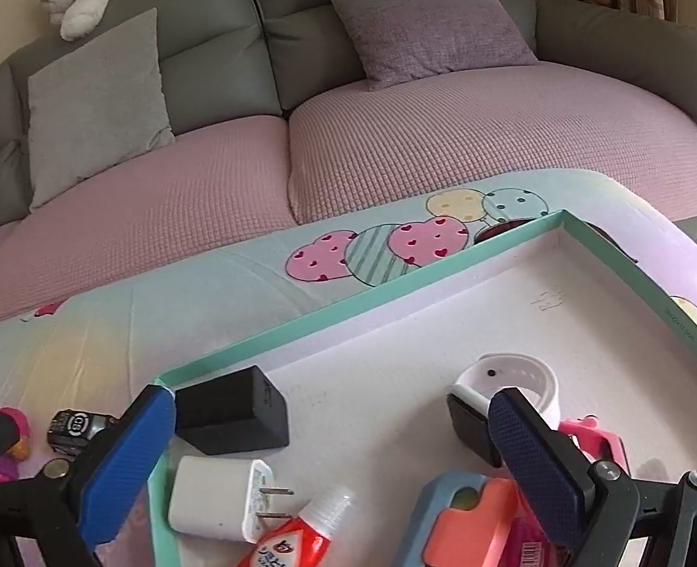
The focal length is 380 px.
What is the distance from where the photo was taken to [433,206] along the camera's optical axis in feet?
1.05

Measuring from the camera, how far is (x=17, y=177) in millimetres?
750

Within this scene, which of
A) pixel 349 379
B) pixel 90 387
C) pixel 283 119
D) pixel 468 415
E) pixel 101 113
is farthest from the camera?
pixel 283 119

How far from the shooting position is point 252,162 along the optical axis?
542 millimetres

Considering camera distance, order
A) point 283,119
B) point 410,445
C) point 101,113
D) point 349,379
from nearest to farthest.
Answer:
1. point 410,445
2. point 349,379
3. point 101,113
4. point 283,119

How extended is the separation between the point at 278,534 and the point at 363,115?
0.55 meters

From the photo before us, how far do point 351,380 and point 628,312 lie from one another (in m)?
0.18

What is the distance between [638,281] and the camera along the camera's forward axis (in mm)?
178

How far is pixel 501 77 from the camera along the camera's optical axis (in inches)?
23.36

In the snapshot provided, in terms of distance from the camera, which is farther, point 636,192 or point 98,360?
point 636,192

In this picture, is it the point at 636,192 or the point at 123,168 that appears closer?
the point at 636,192

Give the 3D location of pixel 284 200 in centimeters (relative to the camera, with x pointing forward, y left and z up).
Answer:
(46.6, 8.0, 10.5)

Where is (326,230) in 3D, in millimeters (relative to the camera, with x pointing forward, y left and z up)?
(325, 19, 45)

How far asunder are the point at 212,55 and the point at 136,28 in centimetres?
20.9

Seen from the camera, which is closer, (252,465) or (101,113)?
(252,465)

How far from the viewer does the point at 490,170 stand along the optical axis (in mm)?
391

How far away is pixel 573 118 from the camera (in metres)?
0.43

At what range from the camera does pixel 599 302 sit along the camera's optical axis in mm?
200

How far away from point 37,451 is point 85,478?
242mm

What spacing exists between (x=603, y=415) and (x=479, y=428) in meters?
0.08

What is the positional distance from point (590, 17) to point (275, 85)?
0.83 metres

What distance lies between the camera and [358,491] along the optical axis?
159 mm

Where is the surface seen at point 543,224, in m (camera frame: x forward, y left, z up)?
(0.226, -0.130, 0.039)
